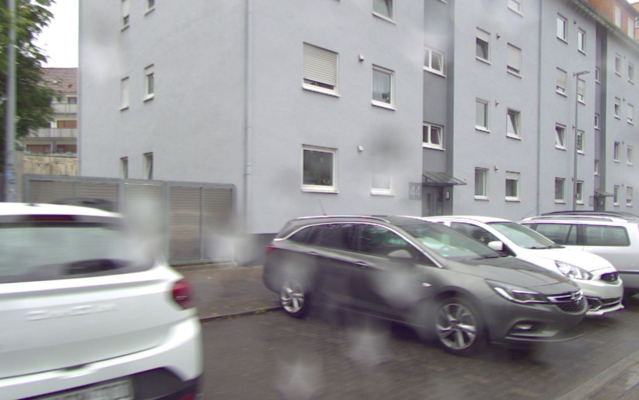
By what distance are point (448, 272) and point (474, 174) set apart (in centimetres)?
1541

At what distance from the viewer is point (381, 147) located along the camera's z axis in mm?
16070

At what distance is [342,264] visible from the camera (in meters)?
6.65

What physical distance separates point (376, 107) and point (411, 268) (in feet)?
34.9

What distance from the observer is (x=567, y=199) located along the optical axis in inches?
1070

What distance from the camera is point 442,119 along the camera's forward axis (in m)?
19.2

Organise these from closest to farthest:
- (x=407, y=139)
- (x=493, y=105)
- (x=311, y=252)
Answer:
(x=311, y=252) → (x=407, y=139) → (x=493, y=105)

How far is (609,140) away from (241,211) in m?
28.3

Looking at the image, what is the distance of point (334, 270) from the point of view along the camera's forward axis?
6.68m

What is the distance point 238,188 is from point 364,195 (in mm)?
4758

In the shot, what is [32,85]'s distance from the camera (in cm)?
898

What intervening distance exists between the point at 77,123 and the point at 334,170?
40.3ft

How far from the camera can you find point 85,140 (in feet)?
65.1

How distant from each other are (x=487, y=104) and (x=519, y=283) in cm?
1753

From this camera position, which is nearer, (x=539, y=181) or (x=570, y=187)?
(x=539, y=181)

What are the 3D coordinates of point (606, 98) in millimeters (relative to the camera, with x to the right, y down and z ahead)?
(17617, -6034, 32044)

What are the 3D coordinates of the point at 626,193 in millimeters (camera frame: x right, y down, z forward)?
(20160, -364, 34199)

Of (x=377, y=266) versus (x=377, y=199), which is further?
(x=377, y=199)

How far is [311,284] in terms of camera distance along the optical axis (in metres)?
7.10

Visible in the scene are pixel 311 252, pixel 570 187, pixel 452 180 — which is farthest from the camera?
pixel 570 187

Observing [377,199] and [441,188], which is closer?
[377,199]

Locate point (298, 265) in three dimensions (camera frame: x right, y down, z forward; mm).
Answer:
(-316, 928, 7257)

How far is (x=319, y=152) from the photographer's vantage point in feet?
47.9
